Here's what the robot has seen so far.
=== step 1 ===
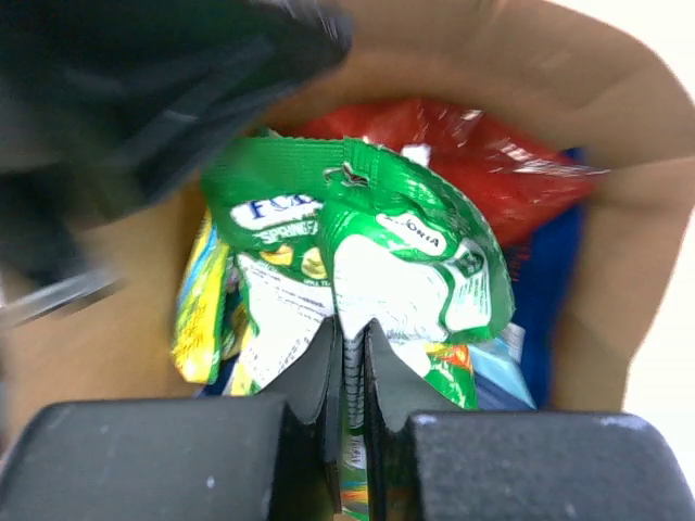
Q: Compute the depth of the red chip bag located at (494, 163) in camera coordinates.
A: 0.149m
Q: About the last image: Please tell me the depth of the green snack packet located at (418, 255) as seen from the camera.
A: 0.129m
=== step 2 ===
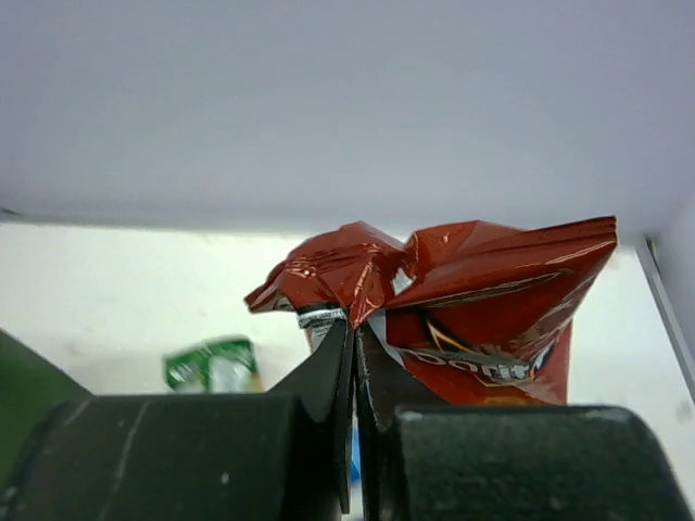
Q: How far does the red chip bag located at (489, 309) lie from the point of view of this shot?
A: 0.130m
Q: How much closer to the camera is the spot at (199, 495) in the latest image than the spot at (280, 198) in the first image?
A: 0.108m
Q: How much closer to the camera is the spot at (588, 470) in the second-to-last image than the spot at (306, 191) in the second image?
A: 0.651m
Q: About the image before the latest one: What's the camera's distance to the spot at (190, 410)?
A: 0.034m
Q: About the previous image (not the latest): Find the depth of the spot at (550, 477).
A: 0.030m
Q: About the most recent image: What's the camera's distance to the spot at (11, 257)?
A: 0.722m
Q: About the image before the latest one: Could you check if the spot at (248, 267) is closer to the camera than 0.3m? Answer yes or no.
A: Yes
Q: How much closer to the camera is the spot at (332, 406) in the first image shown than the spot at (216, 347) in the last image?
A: 0.456m
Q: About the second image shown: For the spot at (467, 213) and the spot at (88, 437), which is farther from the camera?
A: The spot at (467, 213)
